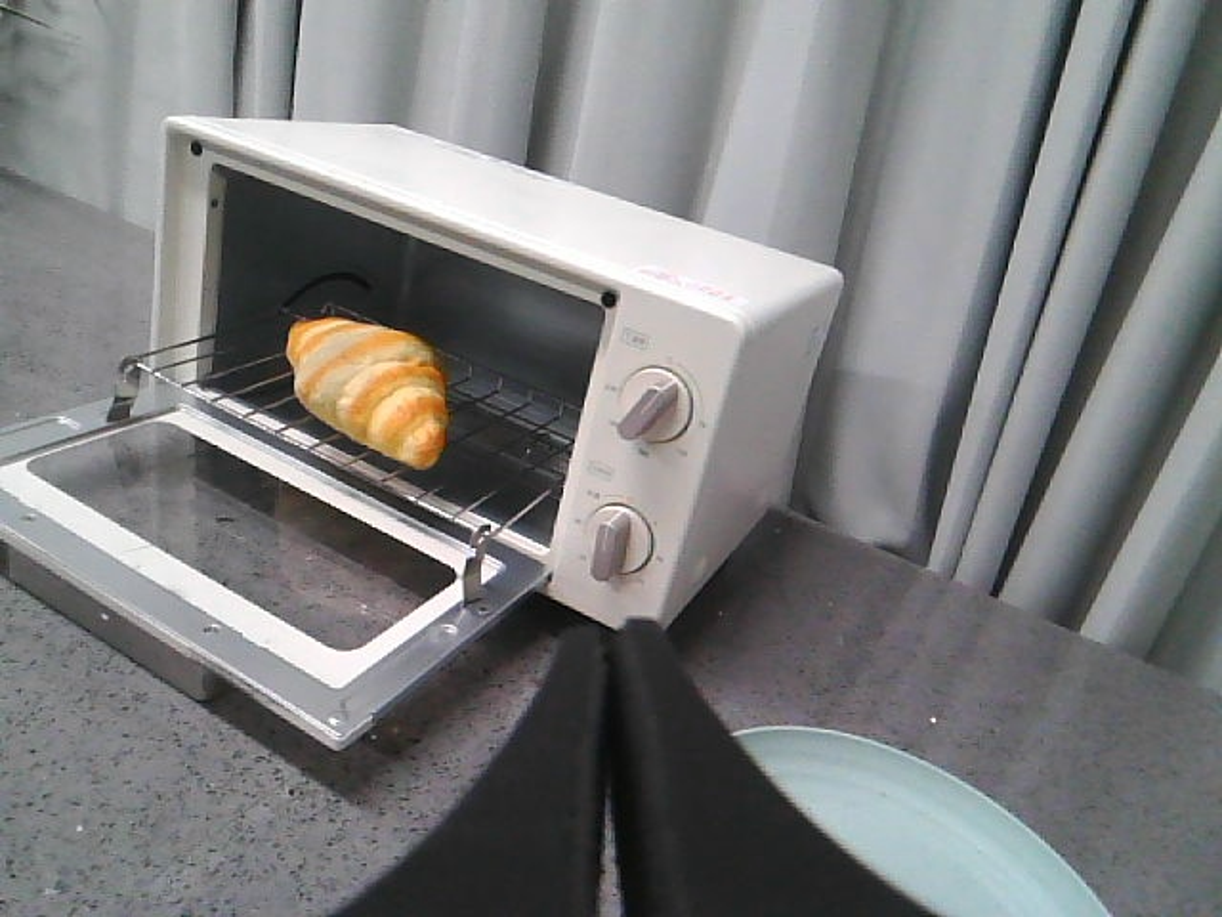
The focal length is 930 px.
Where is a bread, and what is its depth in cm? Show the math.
Location: (371, 381)
Opposite edges: (346, 434), (394, 330)
Apparent size = √((394 − 346)² + (434 − 330)²) = 115 px
True size ≈ 6.4 cm
Distance = focal length × true size / apparent size = 930 × 6.4 / 115 = 51.8 cm
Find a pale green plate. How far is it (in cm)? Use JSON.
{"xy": [913, 822], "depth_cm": 43.4}
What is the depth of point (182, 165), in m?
0.540
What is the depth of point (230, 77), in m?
0.918
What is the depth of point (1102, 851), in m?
0.459
